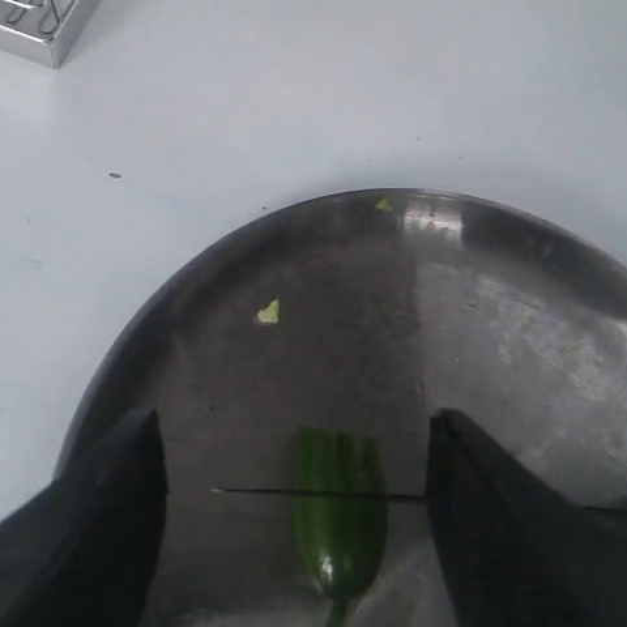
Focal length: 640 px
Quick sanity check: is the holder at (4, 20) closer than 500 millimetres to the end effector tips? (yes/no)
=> Yes.
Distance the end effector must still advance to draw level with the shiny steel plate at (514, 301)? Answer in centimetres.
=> About 14.9 centimetres along the axis.
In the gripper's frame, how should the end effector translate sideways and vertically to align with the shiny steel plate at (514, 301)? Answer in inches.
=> Go 3.6 inches to the right and 1.1 inches down.
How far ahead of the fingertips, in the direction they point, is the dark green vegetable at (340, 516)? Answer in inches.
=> It's 2.5 inches.
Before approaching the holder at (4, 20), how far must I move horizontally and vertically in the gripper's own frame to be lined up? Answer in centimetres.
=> The alignment correction needed for the holder at (4, 20) in gripper coordinates is 12.5 centimetres to the left and 8.1 centimetres up.
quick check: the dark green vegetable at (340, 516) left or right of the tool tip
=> Right!
